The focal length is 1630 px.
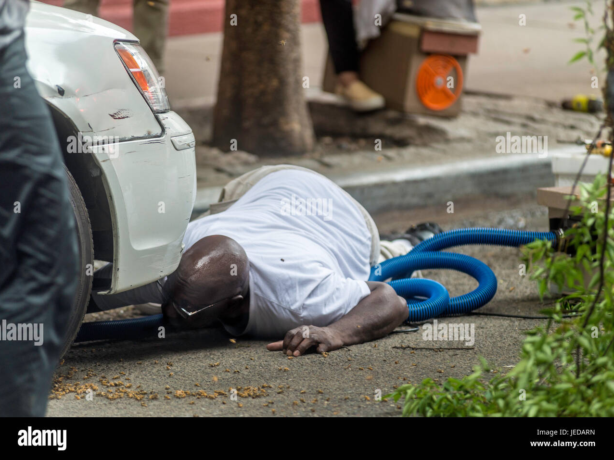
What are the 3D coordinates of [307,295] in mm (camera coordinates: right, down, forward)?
(1, 260, 6430)

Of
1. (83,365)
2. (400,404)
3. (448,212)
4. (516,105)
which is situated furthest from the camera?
(516,105)

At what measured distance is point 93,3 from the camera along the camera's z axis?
1085 centimetres

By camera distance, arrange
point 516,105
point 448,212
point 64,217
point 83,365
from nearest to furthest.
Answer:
point 64,217 < point 83,365 < point 448,212 < point 516,105

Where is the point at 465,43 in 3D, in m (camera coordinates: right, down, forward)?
(1.20, -1.41, 12.38)

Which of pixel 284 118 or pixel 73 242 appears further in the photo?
pixel 284 118

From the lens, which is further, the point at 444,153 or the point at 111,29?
the point at 444,153

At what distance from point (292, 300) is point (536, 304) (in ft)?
5.70

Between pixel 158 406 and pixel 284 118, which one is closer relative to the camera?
pixel 158 406

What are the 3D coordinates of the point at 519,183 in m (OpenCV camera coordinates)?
(1.53, -0.34, 11.71)

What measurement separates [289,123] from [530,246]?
7.79 m

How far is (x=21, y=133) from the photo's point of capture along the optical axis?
11.6ft

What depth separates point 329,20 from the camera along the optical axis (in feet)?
41.4

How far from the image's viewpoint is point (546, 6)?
25.6 m

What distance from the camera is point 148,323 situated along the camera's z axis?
6.84 metres

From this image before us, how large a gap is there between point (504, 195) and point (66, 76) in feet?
22.1

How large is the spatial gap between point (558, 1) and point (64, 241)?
23.5 metres

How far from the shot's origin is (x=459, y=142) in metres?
12.7

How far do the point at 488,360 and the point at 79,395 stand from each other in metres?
1.62

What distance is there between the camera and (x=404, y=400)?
5430 mm

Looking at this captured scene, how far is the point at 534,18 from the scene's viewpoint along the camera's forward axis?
2369 centimetres

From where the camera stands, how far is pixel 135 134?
18.4ft

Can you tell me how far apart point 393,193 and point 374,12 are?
1971 millimetres
